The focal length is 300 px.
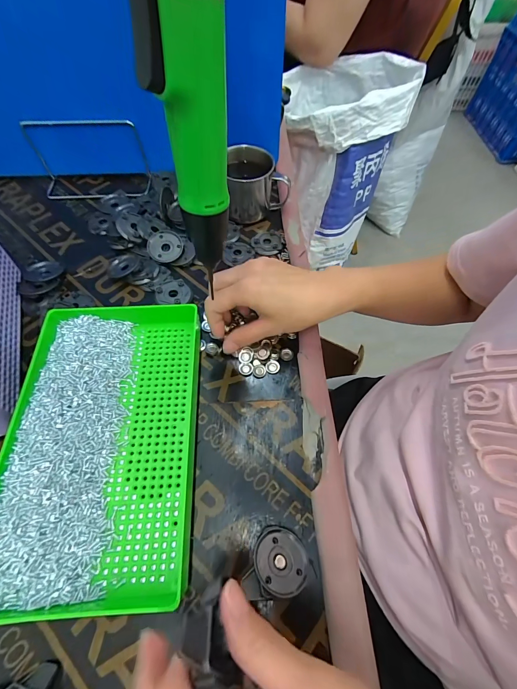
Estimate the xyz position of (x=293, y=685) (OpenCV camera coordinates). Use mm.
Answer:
(16, 151, 127)

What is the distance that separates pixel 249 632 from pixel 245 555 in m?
0.099

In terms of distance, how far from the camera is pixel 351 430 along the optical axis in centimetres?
37.0

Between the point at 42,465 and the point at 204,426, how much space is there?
12.8 cm

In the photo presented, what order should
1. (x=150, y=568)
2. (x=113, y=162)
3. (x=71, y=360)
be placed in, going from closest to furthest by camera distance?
1. (x=150, y=568)
2. (x=71, y=360)
3. (x=113, y=162)

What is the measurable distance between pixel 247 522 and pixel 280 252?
308mm

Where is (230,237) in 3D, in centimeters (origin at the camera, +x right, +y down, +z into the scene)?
(-3.7, -14.2, 40.3)

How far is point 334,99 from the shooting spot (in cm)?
85.0

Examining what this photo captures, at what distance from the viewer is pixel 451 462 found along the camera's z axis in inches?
9.30

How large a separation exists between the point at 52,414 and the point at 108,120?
0.368 m

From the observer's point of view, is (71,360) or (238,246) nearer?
(71,360)

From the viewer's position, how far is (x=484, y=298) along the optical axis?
312mm

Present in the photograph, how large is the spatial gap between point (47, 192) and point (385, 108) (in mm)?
706

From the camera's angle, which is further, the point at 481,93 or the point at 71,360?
the point at 481,93

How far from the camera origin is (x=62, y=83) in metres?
0.350

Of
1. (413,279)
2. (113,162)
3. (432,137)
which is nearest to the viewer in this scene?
(413,279)

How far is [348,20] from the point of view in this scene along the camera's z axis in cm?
72.2

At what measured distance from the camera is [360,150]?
29.44 inches

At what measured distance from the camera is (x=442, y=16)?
759mm

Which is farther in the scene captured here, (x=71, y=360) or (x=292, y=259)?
(x=292, y=259)

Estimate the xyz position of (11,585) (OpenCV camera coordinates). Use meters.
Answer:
(-0.169, 0.166, 0.204)

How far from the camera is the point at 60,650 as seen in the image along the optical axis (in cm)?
20.9

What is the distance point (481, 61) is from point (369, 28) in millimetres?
1568
